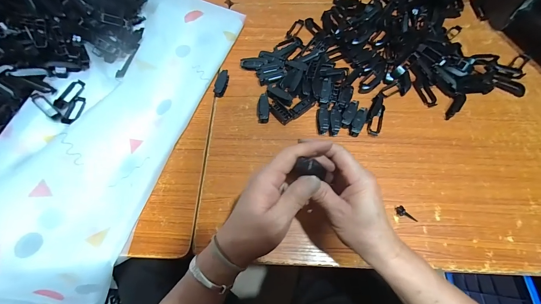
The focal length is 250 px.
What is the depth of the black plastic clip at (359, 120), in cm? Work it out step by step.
Edges: (365, 108), (351, 136)
Real size ≈ 5.1 cm
Size in the image = √((365 − 351)² + (136 − 108)²) = 31 px
Distance from the camera = focal length × real size / size in the image = 250 × 5.1 / 31 = 41.1 cm
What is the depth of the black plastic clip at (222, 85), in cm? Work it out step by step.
Edges: (224, 69), (218, 97)
Real size ≈ 5.0 cm
Size in the image = √((224 − 218)² + (97 − 69)²) = 29 px
Distance from the camera = focal length × real size / size in the image = 250 × 5.0 / 29 = 43.1 cm
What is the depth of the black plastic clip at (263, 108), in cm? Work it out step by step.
Edges: (263, 93), (263, 123)
Real size ≈ 5.0 cm
Size in the image = 123 − 93 = 30 px
Distance from the camera = focal length × real size / size in the image = 250 × 5.0 / 30 = 41.7 cm
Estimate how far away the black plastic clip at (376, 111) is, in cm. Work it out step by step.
Edges: (380, 92), (371, 135)
Real size ≈ 7.2 cm
Size in the image = √((380 − 371)² + (135 − 92)²) = 44 px
Distance from the camera = focal length × real size / size in the image = 250 × 7.2 / 44 = 40.9 cm
